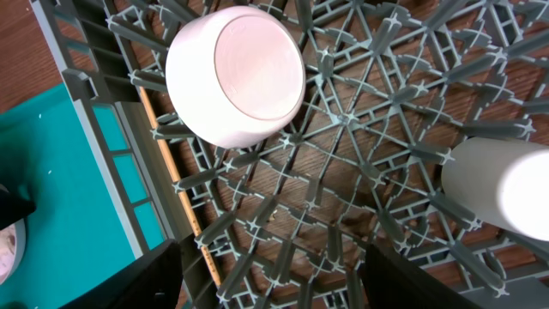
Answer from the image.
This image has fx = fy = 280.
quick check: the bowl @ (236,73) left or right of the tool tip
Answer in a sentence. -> To center on the bowl @ (236,73), the arm must translate left.
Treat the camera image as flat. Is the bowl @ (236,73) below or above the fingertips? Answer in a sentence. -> The bowl @ (236,73) appears above the fingertips in the camera image.
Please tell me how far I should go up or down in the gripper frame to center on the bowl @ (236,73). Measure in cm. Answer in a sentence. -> From the hand camera's perspective, the bowl @ (236,73) is offset from the gripper centerline by 4.0 cm up.
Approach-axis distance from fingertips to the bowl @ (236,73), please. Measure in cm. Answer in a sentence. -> The bowl @ (236,73) lies ahead of the gripper tips, along the gripper axis, by 13.4 cm.
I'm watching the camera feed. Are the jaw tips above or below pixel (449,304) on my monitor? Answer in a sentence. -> The jaw tips appear above pixel (449,304) in the shot.
